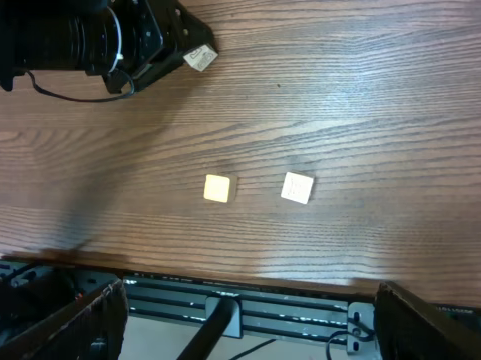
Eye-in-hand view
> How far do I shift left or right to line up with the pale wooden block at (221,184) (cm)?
3.3 cm to the left.
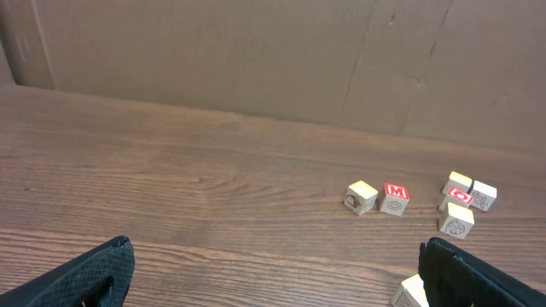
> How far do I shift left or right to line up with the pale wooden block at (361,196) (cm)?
11.5 cm to the right.
